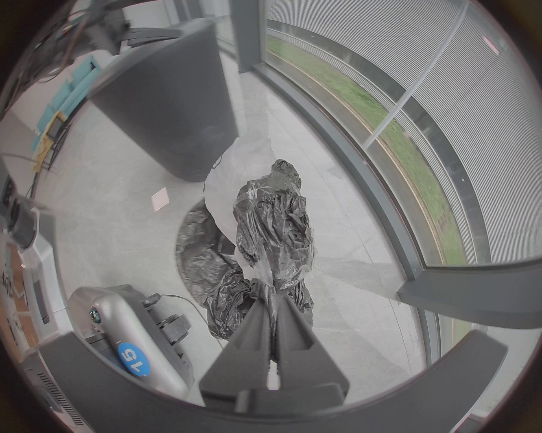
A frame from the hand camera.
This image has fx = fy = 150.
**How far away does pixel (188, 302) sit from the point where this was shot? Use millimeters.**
435mm

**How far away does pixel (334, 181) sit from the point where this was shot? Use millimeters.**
517mm

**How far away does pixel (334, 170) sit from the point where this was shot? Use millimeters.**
527mm

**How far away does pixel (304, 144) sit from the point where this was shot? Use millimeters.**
552mm

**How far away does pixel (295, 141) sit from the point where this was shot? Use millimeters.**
554mm

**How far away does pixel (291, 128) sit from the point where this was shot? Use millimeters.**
569mm

